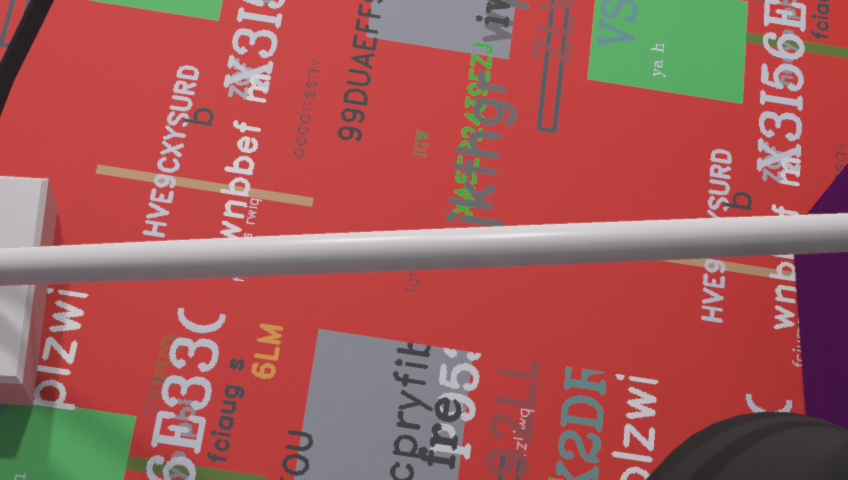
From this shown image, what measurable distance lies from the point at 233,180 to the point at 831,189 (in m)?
0.220

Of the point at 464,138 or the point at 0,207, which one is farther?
the point at 464,138

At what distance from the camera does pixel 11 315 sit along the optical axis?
52.8 centimetres

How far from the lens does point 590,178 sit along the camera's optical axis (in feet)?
1.972

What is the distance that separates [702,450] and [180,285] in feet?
0.864

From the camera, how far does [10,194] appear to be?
54.5 centimetres

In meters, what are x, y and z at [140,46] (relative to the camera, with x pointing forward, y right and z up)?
(0.605, -0.110, 0.075)

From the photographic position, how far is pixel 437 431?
1.827 feet

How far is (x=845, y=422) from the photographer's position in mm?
528

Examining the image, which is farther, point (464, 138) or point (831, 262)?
point (464, 138)

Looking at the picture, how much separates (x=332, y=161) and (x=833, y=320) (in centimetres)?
19.4

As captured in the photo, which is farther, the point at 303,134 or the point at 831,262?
the point at 303,134

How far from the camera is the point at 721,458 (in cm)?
34.7

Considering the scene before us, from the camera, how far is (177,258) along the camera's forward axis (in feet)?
1.119

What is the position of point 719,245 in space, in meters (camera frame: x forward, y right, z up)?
(0.338, 0.064, -0.001)

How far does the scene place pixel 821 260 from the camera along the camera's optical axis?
0.563m

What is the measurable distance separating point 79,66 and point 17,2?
0.123 ft

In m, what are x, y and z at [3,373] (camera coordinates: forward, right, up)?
(0.520, -0.141, -0.045)

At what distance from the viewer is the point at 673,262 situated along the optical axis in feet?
1.939

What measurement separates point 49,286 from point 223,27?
0.409 feet

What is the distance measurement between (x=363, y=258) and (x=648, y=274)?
0.274m
